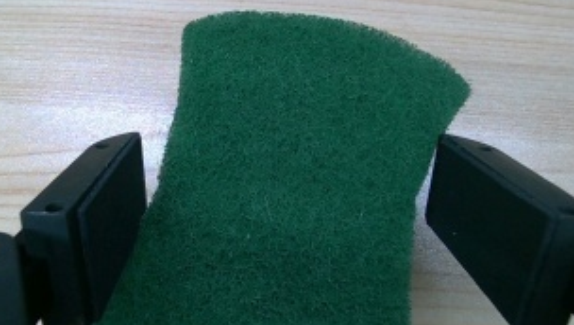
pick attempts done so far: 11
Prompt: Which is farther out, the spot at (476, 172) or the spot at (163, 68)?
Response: spot at (163, 68)

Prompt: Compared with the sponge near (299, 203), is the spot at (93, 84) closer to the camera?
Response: No.

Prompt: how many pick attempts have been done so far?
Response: 11 pick attempts

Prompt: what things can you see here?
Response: a green scouring pad, two black gripper fingers and a light wood-grain surface.

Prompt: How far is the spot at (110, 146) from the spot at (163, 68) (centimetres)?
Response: 6.0

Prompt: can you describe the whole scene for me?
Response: a dark green, fibrous scouring pad lies on a pale wood-grain surface, running off the bottom of the view. black gripper fingers come in from the left and right, one on each side of it. some light is reflecting off the surface behind it.

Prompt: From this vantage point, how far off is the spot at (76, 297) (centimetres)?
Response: 6.5

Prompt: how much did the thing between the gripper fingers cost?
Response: i can't tell its price from a photo.

